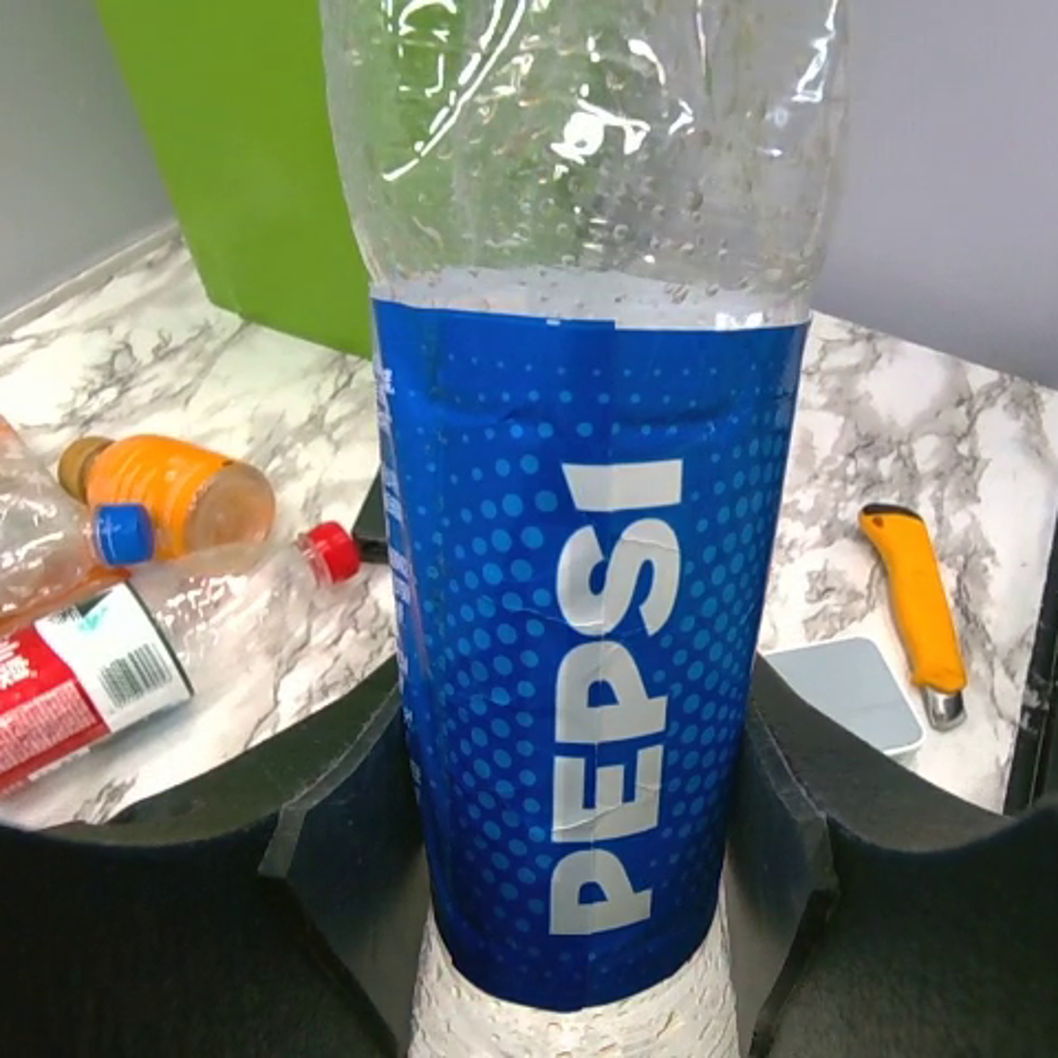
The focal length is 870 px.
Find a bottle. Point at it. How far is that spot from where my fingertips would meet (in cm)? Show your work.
Where the fingertips would meet: at (583, 649), depth ≈ 14.9 cm
Bottle: at (166, 640), depth ≈ 38.6 cm
Forward = object depth - fingertip depth = 38.6 - 14.9 = 23.7 cm
Right of the fingertips ≈ -19.9 cm
Down from the fingertips ≈ 2.6 cm
Total distance = √(forward² + right² + down²) = √(23.7² + (-19.9)² + 2.6²) = 31.1 cm
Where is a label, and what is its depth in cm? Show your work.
Location: (69, 682)
Edge pixels: (20, 633), (78, 749)
Span in pixels = √((78 - 20)² + (749 - 633)²) = 130 px
Actual span ≈ 5.6 cm
Distance = focal length · actual span / span in pixels = 870 · 5.6 / 130 = 37.5 cm
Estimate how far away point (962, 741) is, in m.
0.449
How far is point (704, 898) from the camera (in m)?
0.106
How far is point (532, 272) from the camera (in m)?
0.071
